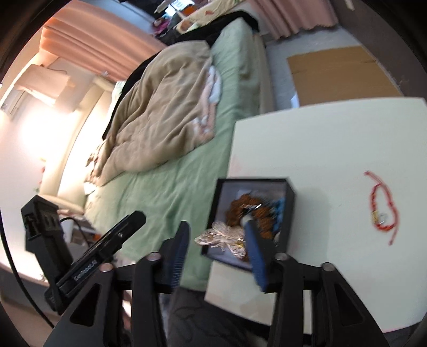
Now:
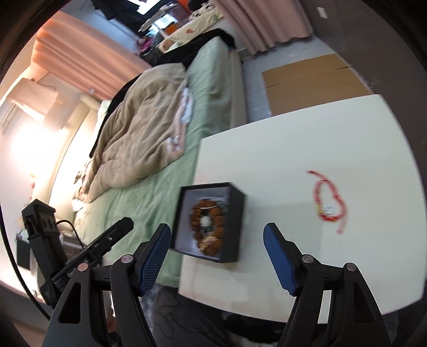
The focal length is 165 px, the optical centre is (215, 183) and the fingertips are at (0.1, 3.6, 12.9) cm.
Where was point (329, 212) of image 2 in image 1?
[382, 221]
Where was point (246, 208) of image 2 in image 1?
[296, 209]
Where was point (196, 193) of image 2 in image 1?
[235, 187]
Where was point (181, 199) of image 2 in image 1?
[218, 193]
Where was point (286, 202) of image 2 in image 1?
[340, 205]
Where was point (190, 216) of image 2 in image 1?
[227, 213]
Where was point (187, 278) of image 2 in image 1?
[216, 285]
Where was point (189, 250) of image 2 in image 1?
[222, 254]
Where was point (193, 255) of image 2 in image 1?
[226, 261]
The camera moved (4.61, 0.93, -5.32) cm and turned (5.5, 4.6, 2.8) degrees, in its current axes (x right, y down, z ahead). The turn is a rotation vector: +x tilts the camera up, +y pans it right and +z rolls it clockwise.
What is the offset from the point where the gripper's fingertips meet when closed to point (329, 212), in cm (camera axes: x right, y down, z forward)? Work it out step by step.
Match in image 1: (382, 221)
Lens distortion: too large to triangulate
Depth ≈ 18.6 cm
Right of the camera ≈ 15.6 cm
Down from the camera ≈ 4.0 cm
Offset = (right, down, depth) − fingertips = (15.6, 4.0, 18.6) − (0.1, 3.6, 12.9) = (15.5, 0.4, 5.7) cm
Between the fingers? no
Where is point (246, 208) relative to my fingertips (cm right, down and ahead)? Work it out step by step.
Match in image 1: (296, 209)
Lens distortion: too large to triangulate
Depth ≈ 26.7 cm
Right of the camera = (x − centre x) × depth ÷ focal length = (246 − 215) × 26.7 ÷ 165 = 5.0 cm
Down from the camera = (y − centre y) × depth ÷ focal length = (208 − 183) × 26.7 ÷ 165 = 4.0 cm
Offset = (right, down, depth) − fingertips = (5.0, 4.0, 26.7) − (0.1, 3.6, 12.9) = (4.9, 0.4, 13.8) cm
Between the fingers? no
